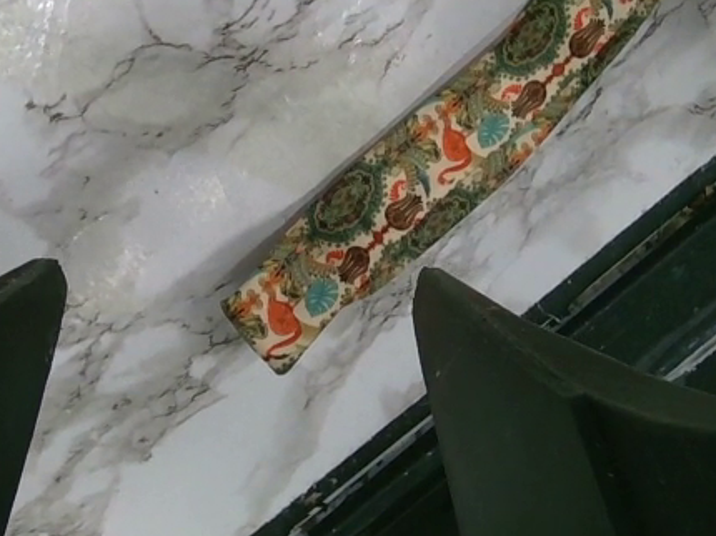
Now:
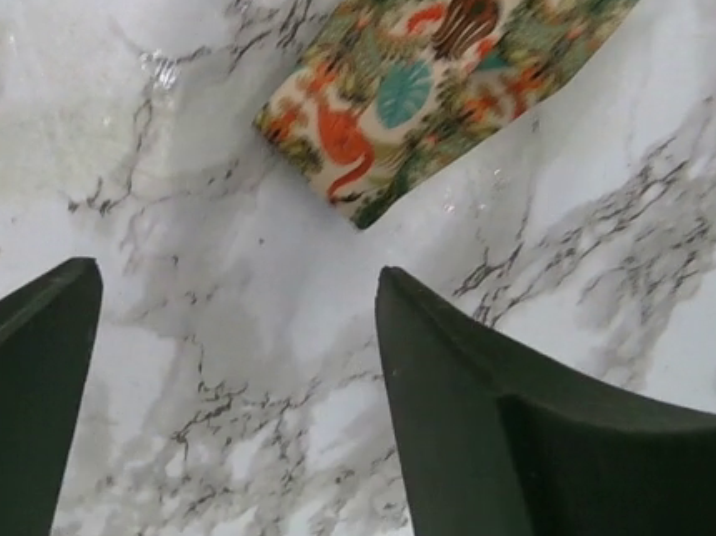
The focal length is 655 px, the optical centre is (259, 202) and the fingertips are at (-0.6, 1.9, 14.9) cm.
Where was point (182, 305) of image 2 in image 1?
[70, 218]
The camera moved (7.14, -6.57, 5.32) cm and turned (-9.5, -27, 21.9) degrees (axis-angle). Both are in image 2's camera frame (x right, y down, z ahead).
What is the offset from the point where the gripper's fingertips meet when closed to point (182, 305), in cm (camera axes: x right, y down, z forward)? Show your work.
Same point in image 1: (70, 218)
Lens distortion: small
Without the rotation = (70, 218) rotated by (9.5, 27, -21.9) degrees = (377, 120)
Parallax in x = 377 − 182 = 195 px
Pixels from centre = 377 − 259 = 118 px
Depth = (focal length × move right − pixels from centre × move ahead) / parallax = (655 × 7.14 − 118 × 5.32) / 195 = (4676.7 − 627.76) / 195 = 4048.94 / 195 = 20.8 cm
Right of the camera = (x − centre x) × depth / focal length = (182 − 259) × 20.8 / 655 = -2.4 cm
Down from the camera = (y − centre y) × depth / focal length = (305 − 202) × 20.8 / 655 = 3.3 cm
Offset = (right, down, depth) − fingertips = (-2.4, 3.3, 20.8) − (-0.6, 1.9, 14.9) = (-1.8, 1.4, 5.9) cm
Would the fingertips close on that exact spot? no
